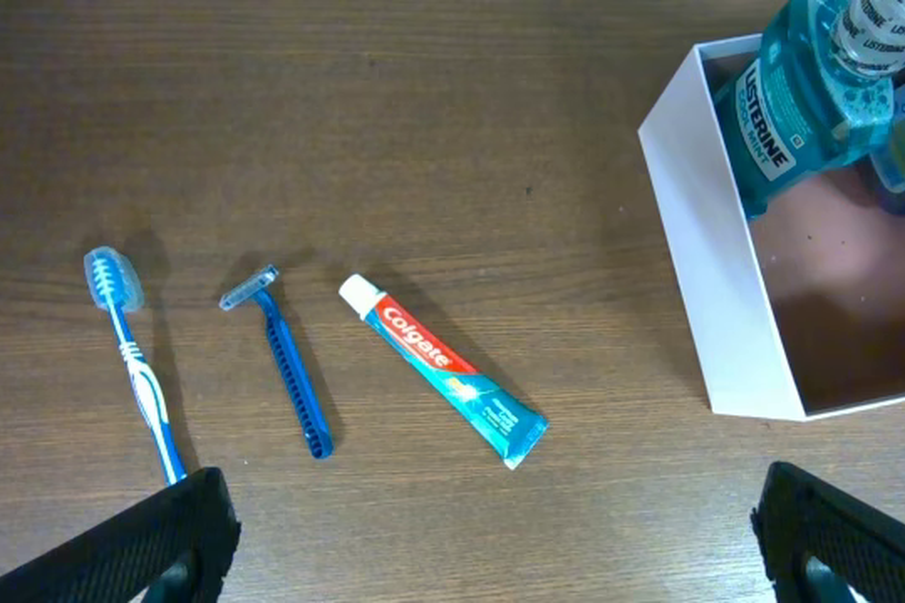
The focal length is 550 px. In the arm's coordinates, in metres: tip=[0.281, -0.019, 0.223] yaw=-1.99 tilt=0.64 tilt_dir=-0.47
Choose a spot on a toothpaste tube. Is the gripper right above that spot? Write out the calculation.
Toothpaste tube: at (505, 421)
Where the gripper would land: (482, 433)
Error right in the image: about 0.012 m
Error up in the image: about 0.007 m
Image right, in the arm's axes = (cos(yaw), sin(yaw)) = (cos(-1.99), sin(-1.99)) = (-0.407, -0.913)
Image up, in the arm's axes = (-sin(yaw), cos(yaw)) = (0.913, -0.407)
Move = error right * image right + error up * image up = 0.012 * (-0.407, -0.913) + 0.007 * (0.913, -0.407) = (0.002, -0.014) m
Target = tip + move = (0.281, -0.019) + (0.002, -0.014) = (0.283, -0.033) m
Length of the move = sqrt(0.002^2 + (-0.014)^2) = 0.014 m
Lined up (within 0.02 m)? 0.014 < 0.02, so yes
